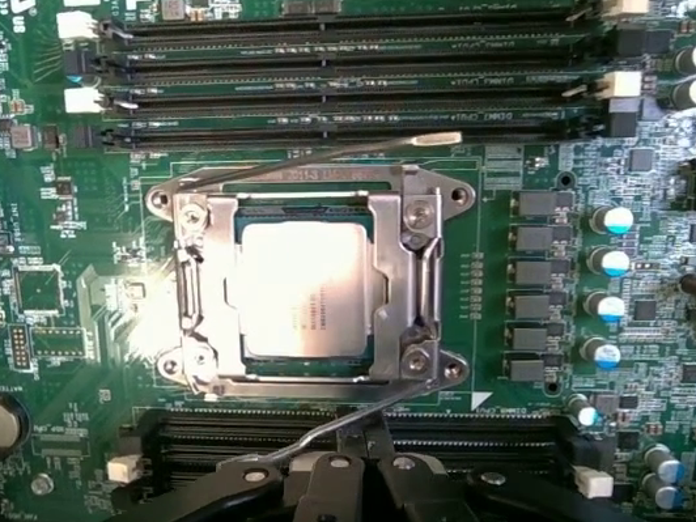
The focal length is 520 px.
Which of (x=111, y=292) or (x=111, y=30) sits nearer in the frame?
(x=111, y=30)

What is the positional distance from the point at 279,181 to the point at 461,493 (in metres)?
0.102

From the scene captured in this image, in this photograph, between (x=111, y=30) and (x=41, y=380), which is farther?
(x=41, y=380)

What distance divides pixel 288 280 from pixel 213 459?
69 millimetres

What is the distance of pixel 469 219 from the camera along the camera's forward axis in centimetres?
16.1

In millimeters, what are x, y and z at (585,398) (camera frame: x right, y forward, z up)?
(77, 169, -45)

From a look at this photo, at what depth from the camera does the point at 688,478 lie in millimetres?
174

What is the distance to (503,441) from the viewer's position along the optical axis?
6.72 inches

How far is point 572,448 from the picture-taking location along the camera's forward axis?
0.154 m

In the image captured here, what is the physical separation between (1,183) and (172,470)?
11.2 centimetres

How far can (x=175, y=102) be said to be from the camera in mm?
155

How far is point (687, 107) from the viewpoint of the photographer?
0.496 ft

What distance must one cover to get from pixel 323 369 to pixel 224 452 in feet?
0.147

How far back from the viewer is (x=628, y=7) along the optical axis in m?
0.133

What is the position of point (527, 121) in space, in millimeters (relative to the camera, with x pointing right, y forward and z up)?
(52, 153, 41)

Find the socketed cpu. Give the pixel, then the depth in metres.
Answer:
(300, 292), 0.158 metres

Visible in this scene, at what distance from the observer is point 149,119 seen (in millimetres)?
156

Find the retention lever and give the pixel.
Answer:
[347,423]
